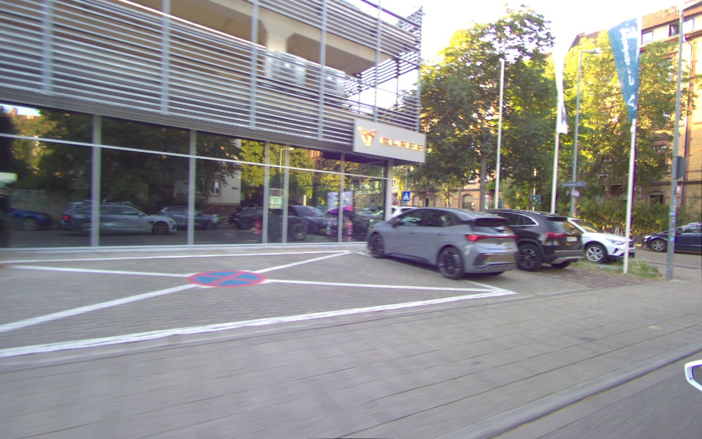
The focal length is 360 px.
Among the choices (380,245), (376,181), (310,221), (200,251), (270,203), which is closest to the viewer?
(200,251)

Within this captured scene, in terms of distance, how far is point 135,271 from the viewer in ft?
21.7

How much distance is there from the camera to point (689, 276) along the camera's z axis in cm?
960

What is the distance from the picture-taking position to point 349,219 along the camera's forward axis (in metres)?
15.3

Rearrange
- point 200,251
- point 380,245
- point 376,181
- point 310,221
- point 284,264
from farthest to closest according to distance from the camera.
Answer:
point 376,181
point 310,221
point 380,245
point 200,251
point 284,264

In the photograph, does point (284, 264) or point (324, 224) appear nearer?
point (284, 264)

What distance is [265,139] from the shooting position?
35.6 feet

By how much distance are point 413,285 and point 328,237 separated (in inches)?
234

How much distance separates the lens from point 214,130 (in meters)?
9.95

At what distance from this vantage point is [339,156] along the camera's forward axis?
1237cm

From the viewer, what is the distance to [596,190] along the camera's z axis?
29.4 m

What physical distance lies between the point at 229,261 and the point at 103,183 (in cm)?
361

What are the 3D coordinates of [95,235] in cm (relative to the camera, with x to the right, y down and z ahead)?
(-613, 30, 856)

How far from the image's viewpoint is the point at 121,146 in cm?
872

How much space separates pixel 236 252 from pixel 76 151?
4.17 m

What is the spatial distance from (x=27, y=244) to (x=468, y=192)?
43019 mm

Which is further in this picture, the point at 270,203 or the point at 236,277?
the point at 270,203

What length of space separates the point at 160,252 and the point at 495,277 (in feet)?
25.9

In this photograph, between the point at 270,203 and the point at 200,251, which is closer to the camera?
the point at 200,251

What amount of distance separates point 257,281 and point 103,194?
500 centimetres

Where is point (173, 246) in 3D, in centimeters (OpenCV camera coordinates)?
(-475, 61, 949)

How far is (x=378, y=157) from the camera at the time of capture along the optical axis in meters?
14.4

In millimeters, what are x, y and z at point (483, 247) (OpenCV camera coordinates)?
(2797, 514, 7728)
